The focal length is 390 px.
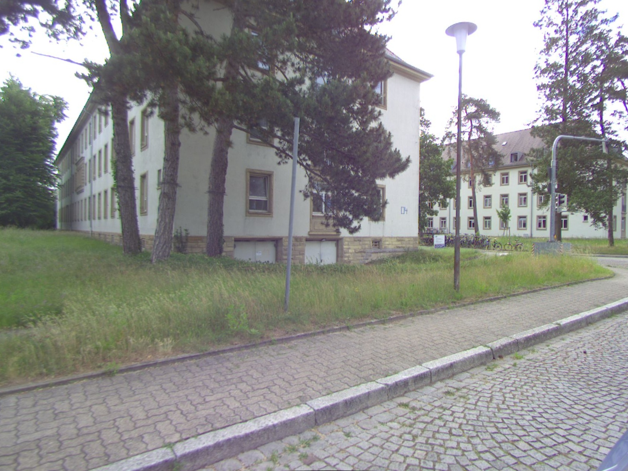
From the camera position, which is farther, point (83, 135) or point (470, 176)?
point (470, 176)

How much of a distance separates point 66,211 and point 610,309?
62619mm

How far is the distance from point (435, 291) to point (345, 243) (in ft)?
50.6

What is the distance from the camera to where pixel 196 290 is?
5867mm

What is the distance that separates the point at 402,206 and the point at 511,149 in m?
48.7

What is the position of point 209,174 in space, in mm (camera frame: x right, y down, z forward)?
(-3732, -2138, 14199)

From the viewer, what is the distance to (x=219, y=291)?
6.21 meters

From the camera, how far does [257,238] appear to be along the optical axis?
1983 cm

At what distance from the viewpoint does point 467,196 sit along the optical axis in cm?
6768

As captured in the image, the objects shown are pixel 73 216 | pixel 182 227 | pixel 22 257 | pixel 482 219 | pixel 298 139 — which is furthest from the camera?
pixel 482 219

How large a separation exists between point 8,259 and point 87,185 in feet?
97.2

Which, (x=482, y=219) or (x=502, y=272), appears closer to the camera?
(x=502, y=272)

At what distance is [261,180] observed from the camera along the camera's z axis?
72.6ft

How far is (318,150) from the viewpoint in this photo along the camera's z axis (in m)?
13.7

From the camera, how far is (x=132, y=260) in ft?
38.7

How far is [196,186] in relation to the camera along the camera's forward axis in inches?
699

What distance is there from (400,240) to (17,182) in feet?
125

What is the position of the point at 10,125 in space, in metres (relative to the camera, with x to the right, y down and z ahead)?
(-29.06, -10.15, 38.55)

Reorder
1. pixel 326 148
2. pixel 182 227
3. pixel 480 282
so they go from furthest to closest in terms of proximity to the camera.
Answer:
pixel 182 227 → pixel 326 148 → pixel 480 282

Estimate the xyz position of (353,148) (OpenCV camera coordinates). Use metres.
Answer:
(1.26, -2.63, 12.16)

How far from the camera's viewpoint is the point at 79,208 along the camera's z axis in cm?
4352

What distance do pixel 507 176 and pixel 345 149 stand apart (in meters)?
58.5

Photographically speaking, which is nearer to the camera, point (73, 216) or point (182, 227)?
point (182, 227)
